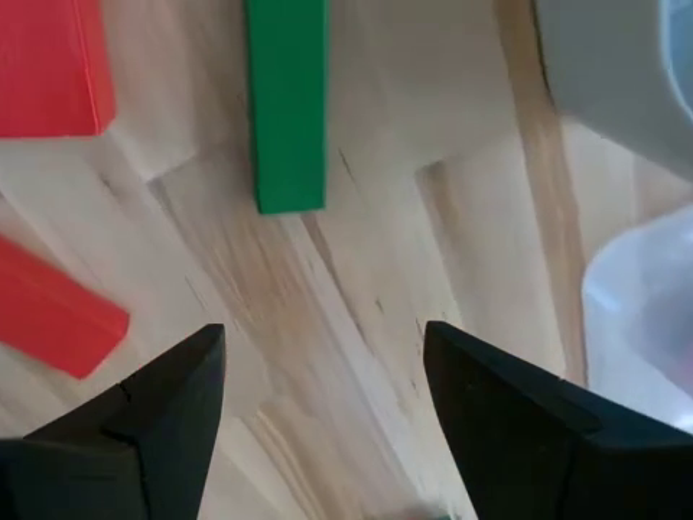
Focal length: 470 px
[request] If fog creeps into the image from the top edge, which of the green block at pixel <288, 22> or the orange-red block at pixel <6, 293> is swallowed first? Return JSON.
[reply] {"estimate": "the green block"}
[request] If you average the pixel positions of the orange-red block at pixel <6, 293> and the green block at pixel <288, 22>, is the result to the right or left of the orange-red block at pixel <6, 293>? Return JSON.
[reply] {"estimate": "right"}
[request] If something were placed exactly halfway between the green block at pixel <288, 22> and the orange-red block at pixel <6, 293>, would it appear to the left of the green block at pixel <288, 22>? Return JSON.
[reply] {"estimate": "yes"}
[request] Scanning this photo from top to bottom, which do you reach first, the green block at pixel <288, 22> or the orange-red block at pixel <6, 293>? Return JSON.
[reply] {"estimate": "the green block"}
